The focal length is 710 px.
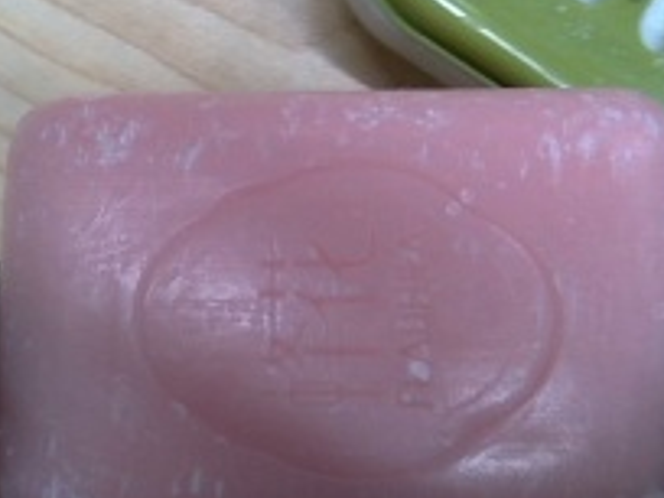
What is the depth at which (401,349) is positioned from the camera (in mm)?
72

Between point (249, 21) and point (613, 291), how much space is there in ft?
0.30

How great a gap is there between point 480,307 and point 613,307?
0.045ft

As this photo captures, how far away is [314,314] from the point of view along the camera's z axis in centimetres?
7.1

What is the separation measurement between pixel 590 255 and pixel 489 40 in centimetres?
5.0

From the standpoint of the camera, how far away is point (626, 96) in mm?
76

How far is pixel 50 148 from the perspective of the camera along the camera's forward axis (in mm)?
71

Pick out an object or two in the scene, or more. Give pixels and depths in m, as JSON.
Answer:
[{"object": "pink soap bar", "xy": [340, 323], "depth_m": 0.071}]

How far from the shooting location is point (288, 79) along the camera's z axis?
0.14 metres

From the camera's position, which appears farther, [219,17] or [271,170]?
[219,17]

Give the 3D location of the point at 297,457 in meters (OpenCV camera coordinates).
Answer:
(-0.004, 0.021, 0.071)

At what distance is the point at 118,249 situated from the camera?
2.78 inches

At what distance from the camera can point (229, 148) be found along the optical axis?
7.2cm

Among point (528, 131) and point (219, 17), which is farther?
point (219, 17)

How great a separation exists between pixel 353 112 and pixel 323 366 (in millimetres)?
26

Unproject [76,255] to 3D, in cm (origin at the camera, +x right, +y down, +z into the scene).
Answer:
(-2.6, 0.1, 7.1)

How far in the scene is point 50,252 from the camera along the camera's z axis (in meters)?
0.07
